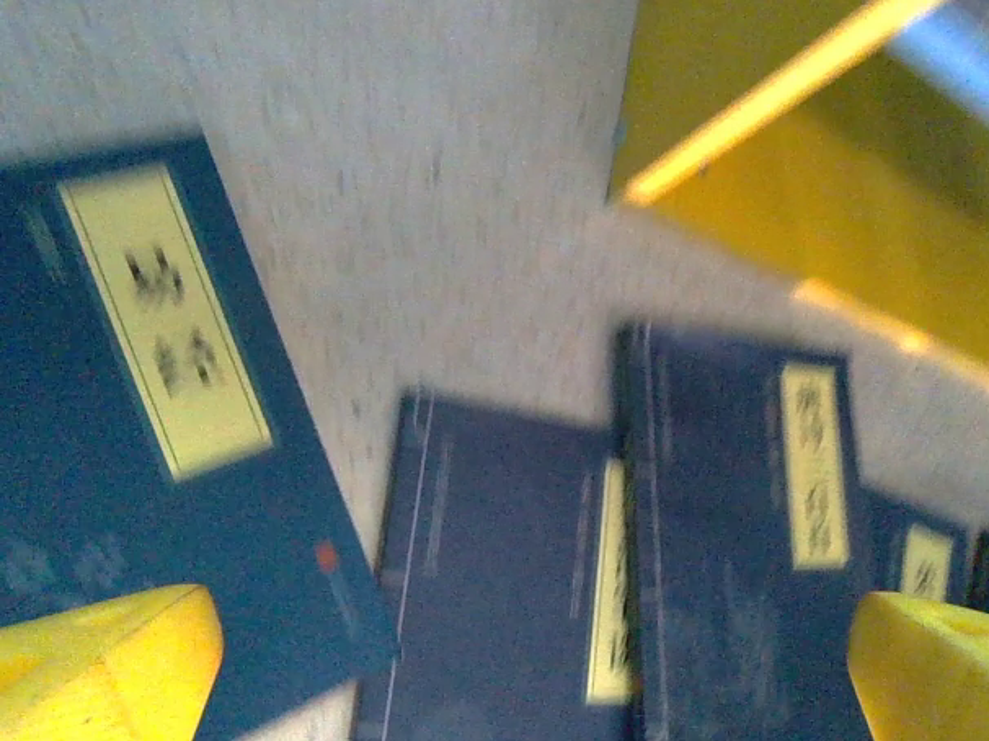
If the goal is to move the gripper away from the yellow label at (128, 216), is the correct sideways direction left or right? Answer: right
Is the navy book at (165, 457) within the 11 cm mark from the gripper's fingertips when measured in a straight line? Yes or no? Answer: no
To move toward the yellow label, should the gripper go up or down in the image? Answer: up
